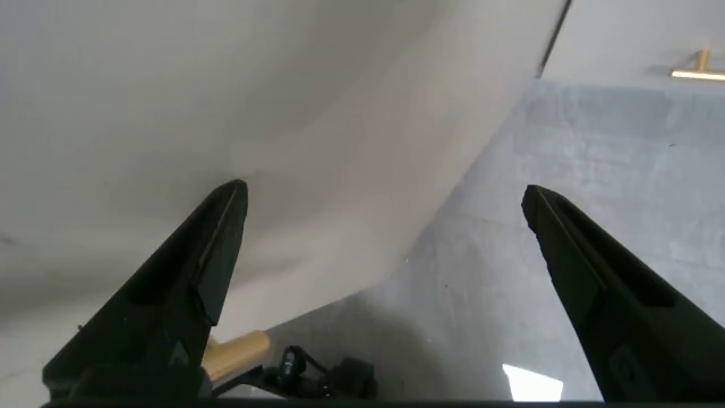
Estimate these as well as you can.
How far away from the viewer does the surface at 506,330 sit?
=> 65.2 cm.
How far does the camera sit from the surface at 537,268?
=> 65.2 cm.
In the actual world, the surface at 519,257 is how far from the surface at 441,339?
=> 20.8 cm.
